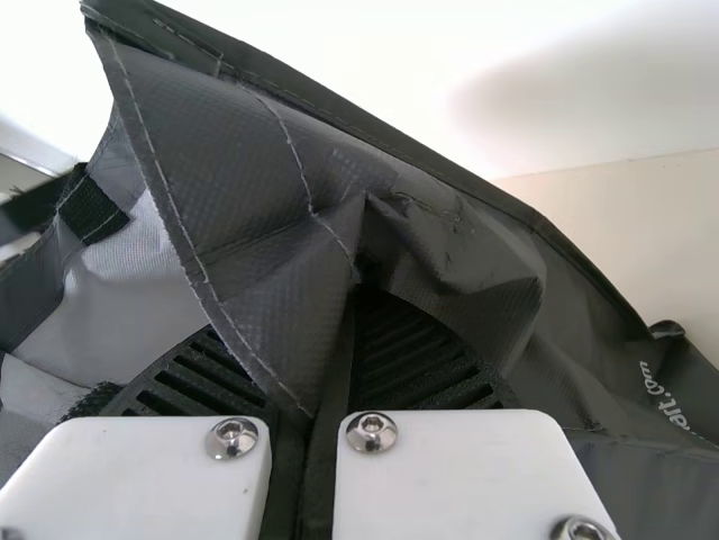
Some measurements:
The surface at (x=677, y=192) sits 0.366 meters from the camera.
For the surface at (x=589, y=224) versus the surface at (x=554, y=60), the deeper object is the surface at (x=589, y=224).
The camera's distance to the surface at (x=387, y=81) is greater than its distance to the surface at (x=658, y=298) by 0.112 meters.
In camera coordinates, the surface at (x=219, y=403) has a depth of 0.079 meters.
Measured point to point, the surface at (x=677, y=192) and the surface at (x=387, y=81) are 0.286 meters apart.
